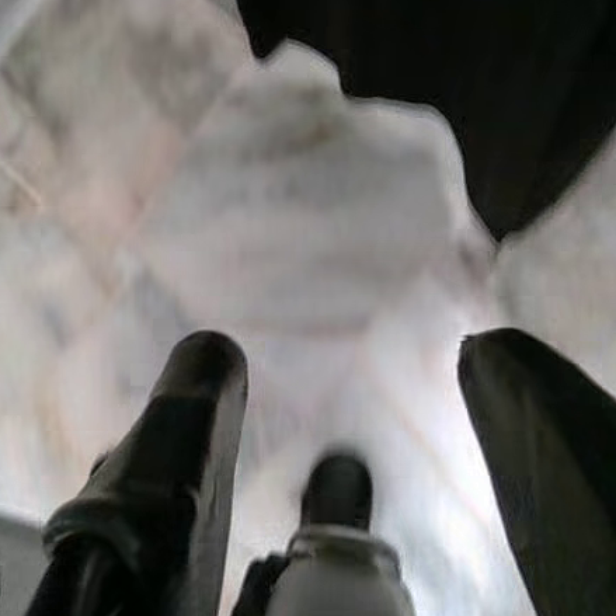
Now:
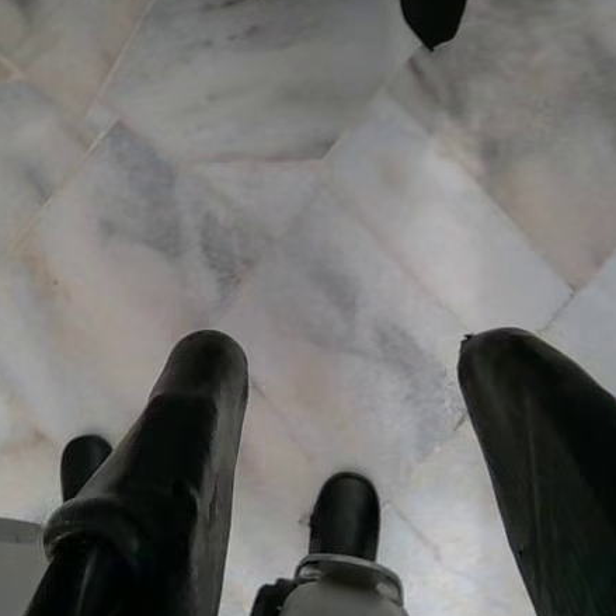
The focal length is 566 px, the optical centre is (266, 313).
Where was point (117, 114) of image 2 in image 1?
[143, 262]
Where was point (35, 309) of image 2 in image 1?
[44, 465]
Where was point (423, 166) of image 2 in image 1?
hidden
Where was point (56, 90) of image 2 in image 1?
[83, 229]
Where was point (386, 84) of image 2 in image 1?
[431, 264]
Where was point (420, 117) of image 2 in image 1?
[465, 304]
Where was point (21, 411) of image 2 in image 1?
hidden
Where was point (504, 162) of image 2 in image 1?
hidden
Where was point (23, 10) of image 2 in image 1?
[55, 139]
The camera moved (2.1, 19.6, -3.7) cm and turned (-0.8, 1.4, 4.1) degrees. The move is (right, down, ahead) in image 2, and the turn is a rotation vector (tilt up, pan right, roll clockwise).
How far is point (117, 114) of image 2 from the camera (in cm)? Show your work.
Same point in image 1: (143, 262)
Lens distortion: small
Without the rotation = (143, 262) rotated by (0.8, -1.4, -4.1) degrees = (125, 263)
Shift in y = 263 - 114 = 149 px
Pixels from centre = 263 - 313 = -50 px
Depth = (focal length * move down - pixels from centre * move ahead) / shift = (566 * 19.6 - (-50) * (-3.7)) / 149 = (11093.6 - 185) / 149 = 10908.6 / 149 = 73.2 cm
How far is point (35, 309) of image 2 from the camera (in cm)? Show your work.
Same point in image 1: (44, 465)
Lens distortion: small
Without the rotation = (44, 465) rotated by (0.8, -1.4, -4.1) degrees = (40, 474)
Shift in y = 474 - 309 = 165 px
Pixels from centre = 474 - 313 = 161 px
Depth = (focal length * move down - pixels from centre * move ahead) / shift = (566 * 19.6 - 161 * (-3.7)) / 165 = (11093.6 - (-595.7)) / 165 = 11689.3 / 165 = 70.8 cm
